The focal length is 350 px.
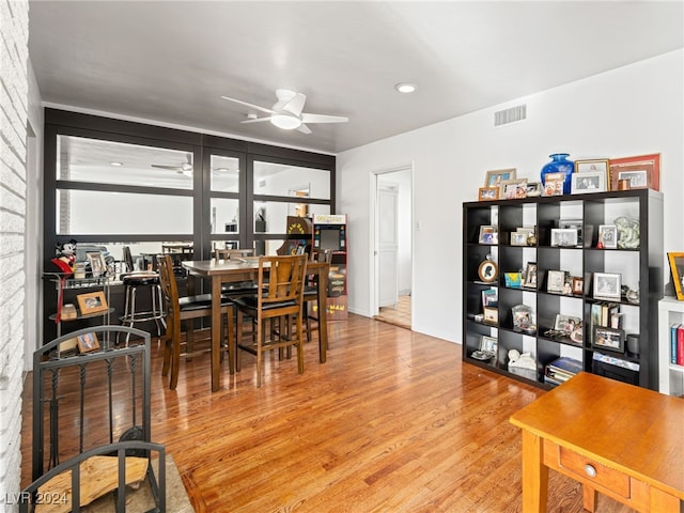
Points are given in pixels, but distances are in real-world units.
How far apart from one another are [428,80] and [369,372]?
2.59 m

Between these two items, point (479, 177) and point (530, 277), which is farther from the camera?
point (479, 177)

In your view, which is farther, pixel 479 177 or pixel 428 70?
pixel 479 177

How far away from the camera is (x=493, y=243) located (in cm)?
322

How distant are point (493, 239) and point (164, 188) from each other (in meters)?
3.70

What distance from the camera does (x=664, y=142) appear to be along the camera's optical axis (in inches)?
101

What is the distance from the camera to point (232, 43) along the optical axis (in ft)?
8.05

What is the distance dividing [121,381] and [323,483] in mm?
2135

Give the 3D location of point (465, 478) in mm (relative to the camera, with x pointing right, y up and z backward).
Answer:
(624, -1120, -1792)

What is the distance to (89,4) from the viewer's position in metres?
2.06

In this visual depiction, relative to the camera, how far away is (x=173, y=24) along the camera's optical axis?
2238mm

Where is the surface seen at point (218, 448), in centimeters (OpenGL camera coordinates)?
(-71, -110, -204)

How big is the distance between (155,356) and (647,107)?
476cm

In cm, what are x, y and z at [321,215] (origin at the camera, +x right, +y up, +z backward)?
(-32, 63, -545)

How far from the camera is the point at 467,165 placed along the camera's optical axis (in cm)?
384

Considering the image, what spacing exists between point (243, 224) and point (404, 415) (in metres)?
3.35

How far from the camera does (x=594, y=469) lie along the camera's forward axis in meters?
1.20

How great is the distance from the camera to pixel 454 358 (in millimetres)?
3516

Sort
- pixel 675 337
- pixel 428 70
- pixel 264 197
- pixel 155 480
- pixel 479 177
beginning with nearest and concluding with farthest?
pixel 155 480, pixel 675 337, pixel 428 70, pixel 479 177, pixel 264 197

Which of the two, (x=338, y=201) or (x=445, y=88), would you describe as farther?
(x=338, y=201)

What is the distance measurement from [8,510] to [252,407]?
5.14 feet

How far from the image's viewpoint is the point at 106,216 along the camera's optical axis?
3910 mm

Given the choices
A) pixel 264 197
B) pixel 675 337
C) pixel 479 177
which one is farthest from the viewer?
pixel 264 197
